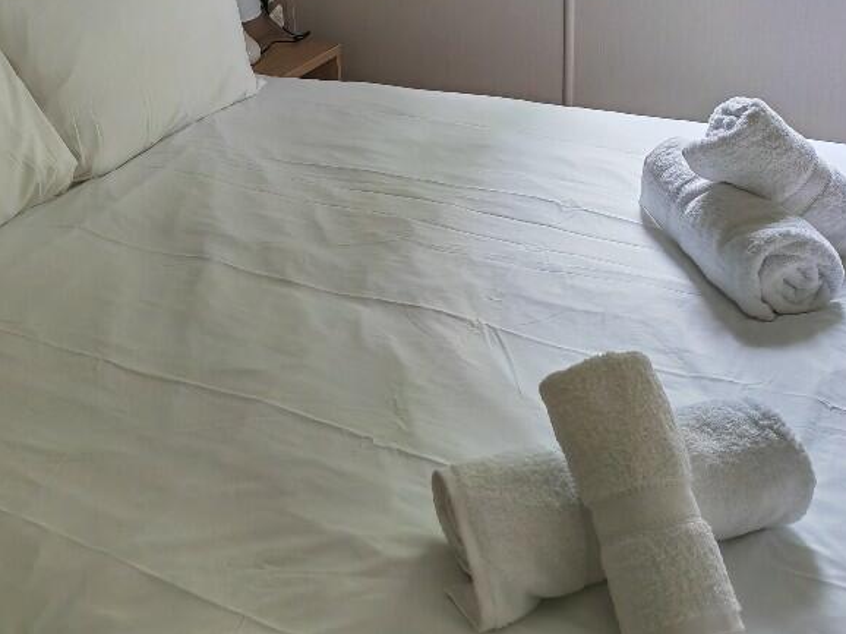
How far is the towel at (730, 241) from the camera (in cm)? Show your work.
Opposite edges: (648, 154), (822, 308)
Real size ≈ 34.0 cm
Size in pixels = √((822 − 648)² + (308 − 154)²) = 232 px
Focal length ≈ 1170 px
Distance from the camera = focal length × real size / size in pixels = 1170 × 34.0 / 232 = 171.5 cm
